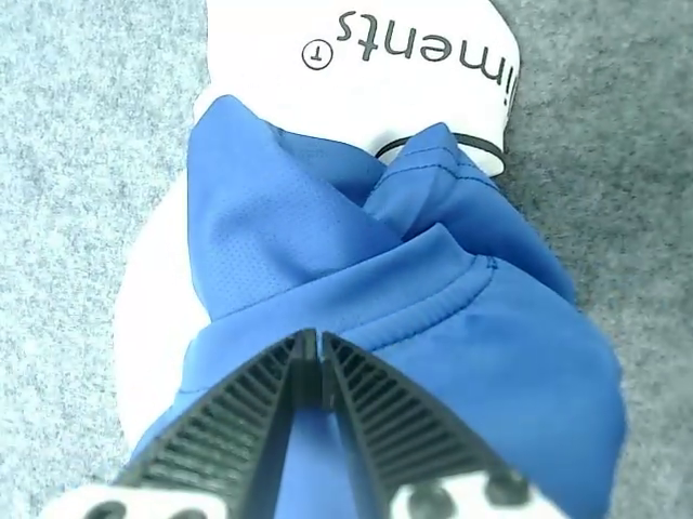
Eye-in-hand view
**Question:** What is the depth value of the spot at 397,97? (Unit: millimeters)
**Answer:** Approximately 175 mm.

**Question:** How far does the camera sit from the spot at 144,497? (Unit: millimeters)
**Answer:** Approximately 73 mm.

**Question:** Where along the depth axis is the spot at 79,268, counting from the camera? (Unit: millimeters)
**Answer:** Approximately 254 mm.

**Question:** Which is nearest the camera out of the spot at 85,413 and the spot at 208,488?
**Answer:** The spot at 208,488.

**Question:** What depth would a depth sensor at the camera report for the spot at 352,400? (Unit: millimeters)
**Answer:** Approximately 100 mm.

